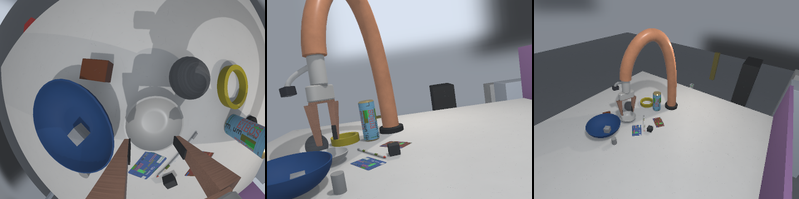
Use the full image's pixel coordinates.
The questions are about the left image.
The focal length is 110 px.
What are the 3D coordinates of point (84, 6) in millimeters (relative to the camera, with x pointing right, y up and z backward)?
(-111, 215, -165)

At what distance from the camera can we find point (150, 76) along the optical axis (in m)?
0.18

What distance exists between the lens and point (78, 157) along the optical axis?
0.637 feet

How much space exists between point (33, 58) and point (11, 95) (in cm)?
20.5

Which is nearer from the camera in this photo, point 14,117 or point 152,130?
point 152,130

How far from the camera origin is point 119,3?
16.2cm

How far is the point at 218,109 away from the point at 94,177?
356 mm

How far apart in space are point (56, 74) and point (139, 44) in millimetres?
187

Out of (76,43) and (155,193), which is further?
(155,193)

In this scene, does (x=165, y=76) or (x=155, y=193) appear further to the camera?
(x=155, y=193)

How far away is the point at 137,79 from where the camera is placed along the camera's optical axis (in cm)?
18.5

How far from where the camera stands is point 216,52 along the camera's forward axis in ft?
0.54

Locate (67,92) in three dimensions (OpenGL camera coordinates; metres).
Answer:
(-0.126, 0.013, -0.179)

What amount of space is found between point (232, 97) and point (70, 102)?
36.6 centimetres

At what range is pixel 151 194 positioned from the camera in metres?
0.23

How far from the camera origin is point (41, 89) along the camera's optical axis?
0.14 metres

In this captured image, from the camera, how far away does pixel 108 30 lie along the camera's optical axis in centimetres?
17.4
